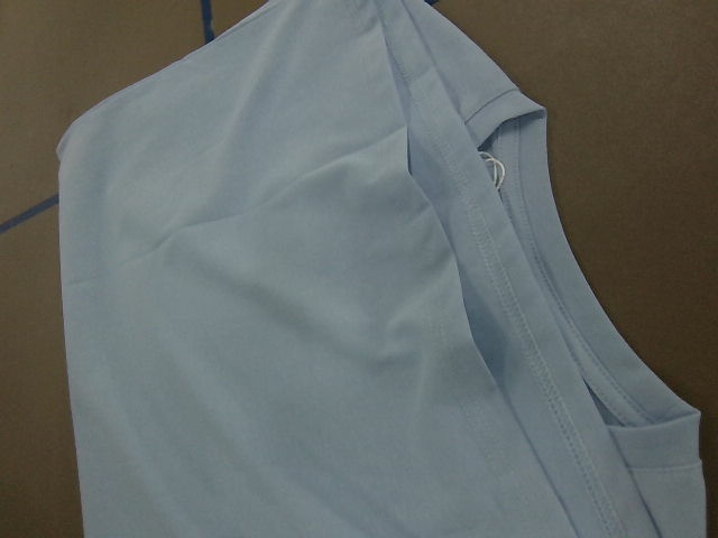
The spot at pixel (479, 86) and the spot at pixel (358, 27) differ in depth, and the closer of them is the spot at pixel (479, 86).
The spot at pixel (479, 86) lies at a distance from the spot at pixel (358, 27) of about 10.5 centimetres.
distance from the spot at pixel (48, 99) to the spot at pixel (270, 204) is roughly 32.7 centimetres
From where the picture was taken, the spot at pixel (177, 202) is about 38.4 centimetres away.
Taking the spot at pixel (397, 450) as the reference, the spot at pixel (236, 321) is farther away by 6.9 centimetres.
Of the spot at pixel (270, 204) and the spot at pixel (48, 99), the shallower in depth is the spot at pixel (270, 204).
